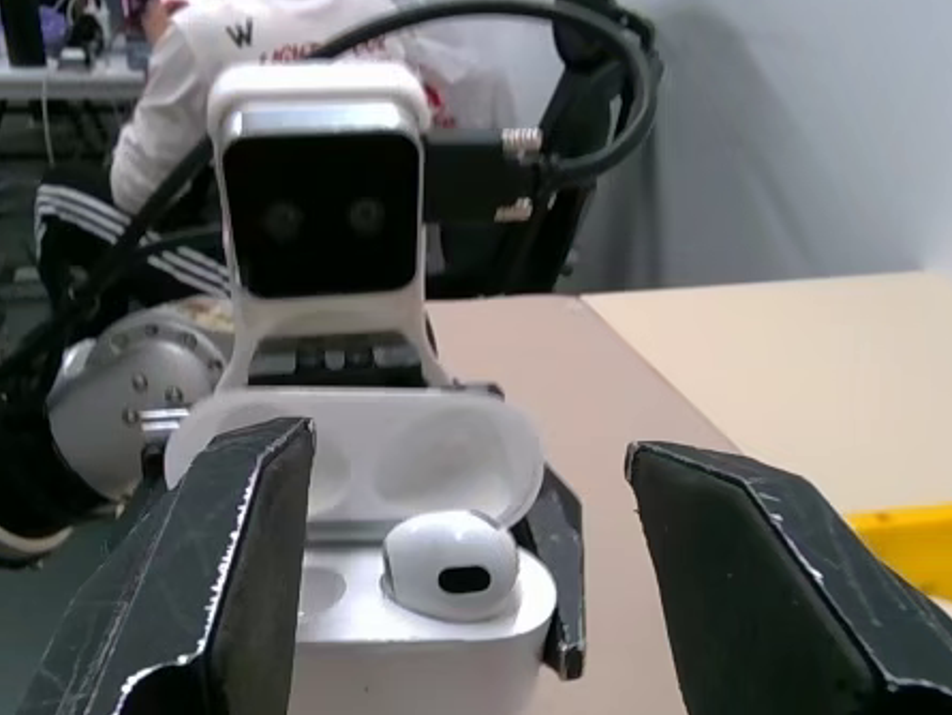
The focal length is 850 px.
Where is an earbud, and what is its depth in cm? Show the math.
Location: (450, 561)
Opposite edges: (386, 567), (516, 567)
Size in pixels = 516 - 386 = 130 px
Real size ≈ 1.9 cm
Distance = focal length * real size / size in pixels = 850 * 1.9 / 130 = 12.4 cm
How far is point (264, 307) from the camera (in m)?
0.18
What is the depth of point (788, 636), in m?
0.07
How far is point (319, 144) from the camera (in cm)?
16.2
